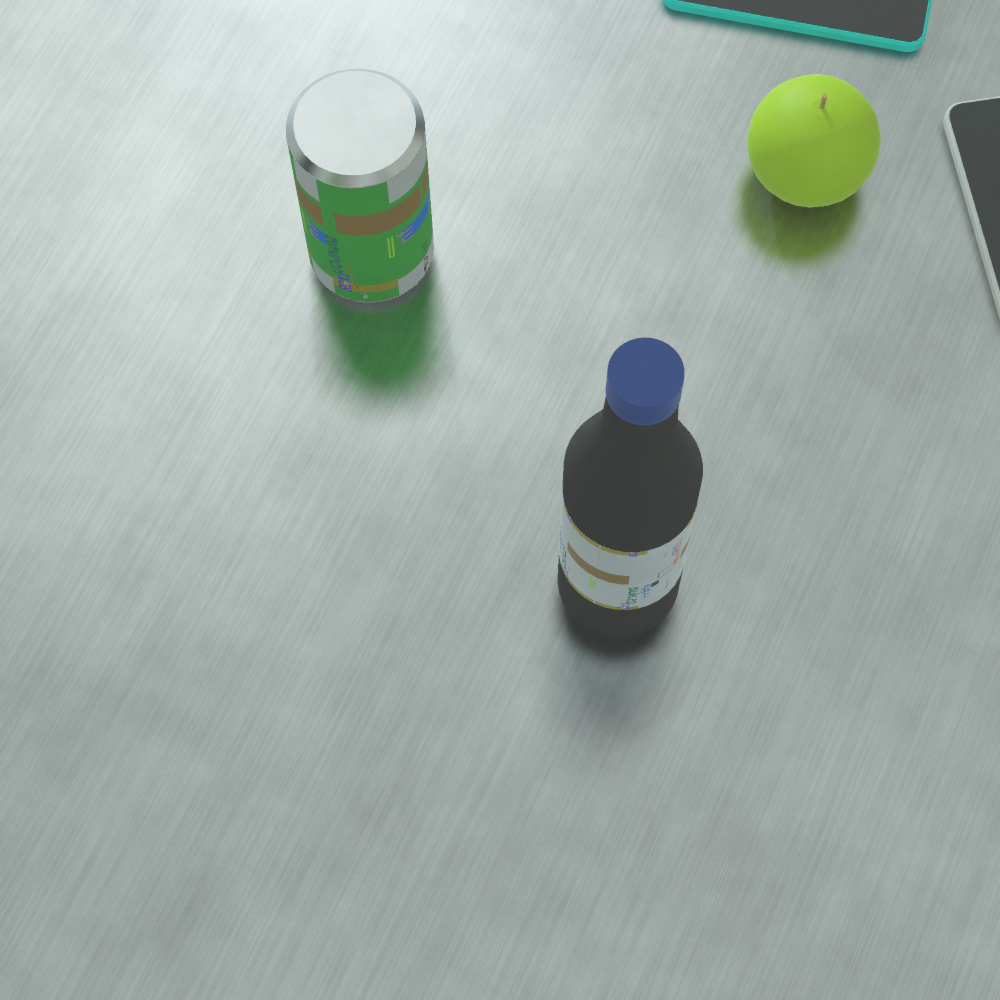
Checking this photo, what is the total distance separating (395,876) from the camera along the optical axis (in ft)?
3.096

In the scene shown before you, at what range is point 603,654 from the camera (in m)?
0.985

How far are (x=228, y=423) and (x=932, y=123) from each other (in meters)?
0.413

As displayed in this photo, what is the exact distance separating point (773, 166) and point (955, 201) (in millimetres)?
111

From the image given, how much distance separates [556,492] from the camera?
1.017 metres

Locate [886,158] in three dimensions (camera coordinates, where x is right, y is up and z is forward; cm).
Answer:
(20.8, 18.4, 109.1)

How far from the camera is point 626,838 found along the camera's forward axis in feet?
3.116

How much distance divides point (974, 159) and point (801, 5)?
0.432ft

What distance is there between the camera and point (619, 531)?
861mm

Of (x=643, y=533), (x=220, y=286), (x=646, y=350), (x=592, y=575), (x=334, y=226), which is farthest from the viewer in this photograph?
(x=220, y=286)

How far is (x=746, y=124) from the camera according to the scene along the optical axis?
3.608 feet

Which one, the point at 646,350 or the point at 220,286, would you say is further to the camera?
the point at 220,286

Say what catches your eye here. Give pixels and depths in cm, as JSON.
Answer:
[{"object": "bottle", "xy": [629, 496], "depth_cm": 84.4}]

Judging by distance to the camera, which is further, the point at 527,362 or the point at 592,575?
the point at 527,362

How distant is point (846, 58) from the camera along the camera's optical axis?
3.660 ft

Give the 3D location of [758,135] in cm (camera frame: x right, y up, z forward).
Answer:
(13.3, 18.7, 104.3)

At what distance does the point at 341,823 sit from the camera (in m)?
0.953

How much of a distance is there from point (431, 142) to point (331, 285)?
107mm
